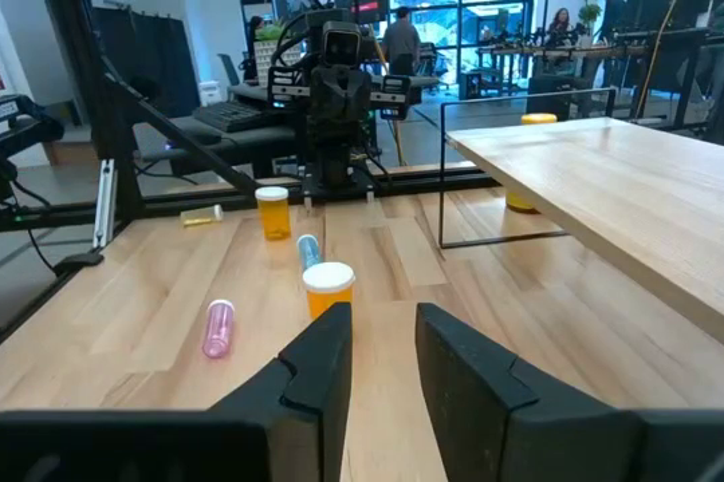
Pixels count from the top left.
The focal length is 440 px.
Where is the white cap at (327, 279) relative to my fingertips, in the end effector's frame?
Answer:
Left 2.8 centimeters, then down 10.4 centimeters, then forward 24.2 centimeters.
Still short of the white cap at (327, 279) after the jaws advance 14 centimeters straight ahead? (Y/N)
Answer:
Y.
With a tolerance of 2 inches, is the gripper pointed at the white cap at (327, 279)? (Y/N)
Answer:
N.
